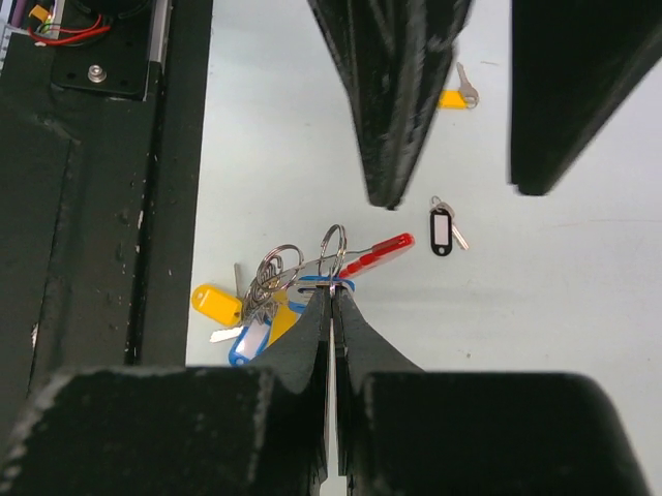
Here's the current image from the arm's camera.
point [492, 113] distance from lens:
45.1 cm.
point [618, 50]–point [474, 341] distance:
32.4 cm.
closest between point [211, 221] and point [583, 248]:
Point [211, 221].
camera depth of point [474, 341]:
37.5 cm.
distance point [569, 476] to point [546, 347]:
41.7 cm.
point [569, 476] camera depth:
2.9 cm.
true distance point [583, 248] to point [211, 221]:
38.7 cm.
